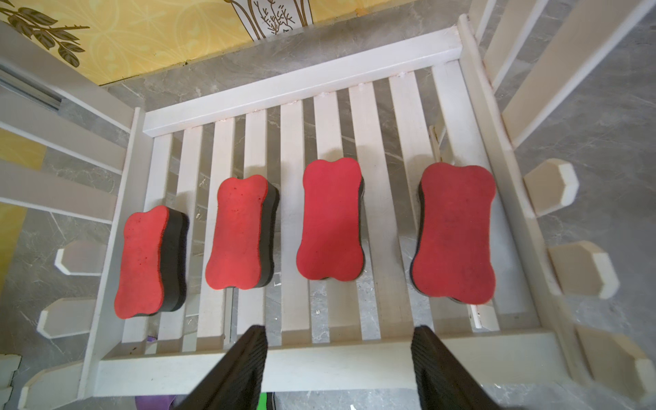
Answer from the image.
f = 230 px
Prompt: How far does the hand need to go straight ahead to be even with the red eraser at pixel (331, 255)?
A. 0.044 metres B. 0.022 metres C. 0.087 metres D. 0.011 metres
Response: A. 0.044 metres

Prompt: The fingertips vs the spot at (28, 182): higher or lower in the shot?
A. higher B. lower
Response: B. lower

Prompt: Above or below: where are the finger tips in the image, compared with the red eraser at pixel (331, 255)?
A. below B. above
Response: A. below

